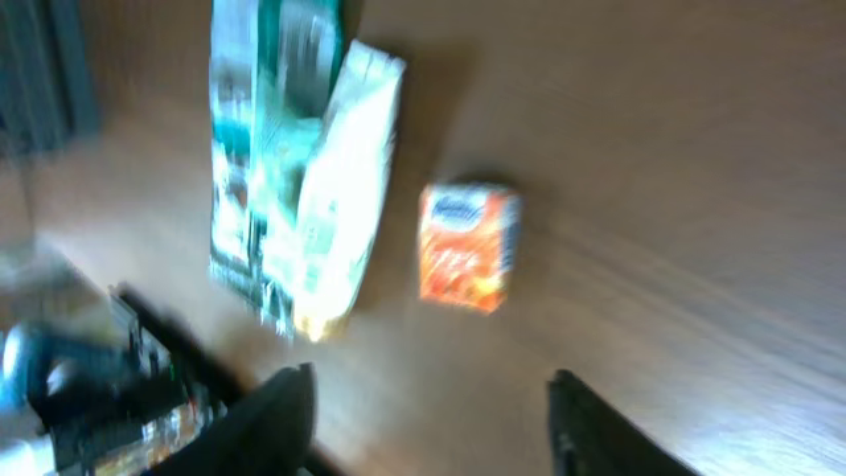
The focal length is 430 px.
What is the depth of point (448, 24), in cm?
26.3
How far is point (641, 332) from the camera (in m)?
0.243
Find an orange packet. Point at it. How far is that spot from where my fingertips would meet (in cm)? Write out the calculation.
Where the fingertips would meet: at (418, 394), depth ≈ 9.5 cm
Orange packet: at (468, 230), depth ≈ 25.9 cm
Forward = object depth − fingertip depth = 25.9 − 9.5 = 16.4 cm
Right of the fingertips ≈ 3.0 cm
Down from the fingertips ≈ -3.8 cm
Distance = √(forward² + right² + down²) = √(16.4² + 3.0² + (-3.8)²) = 17.1 cm
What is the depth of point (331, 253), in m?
0.316
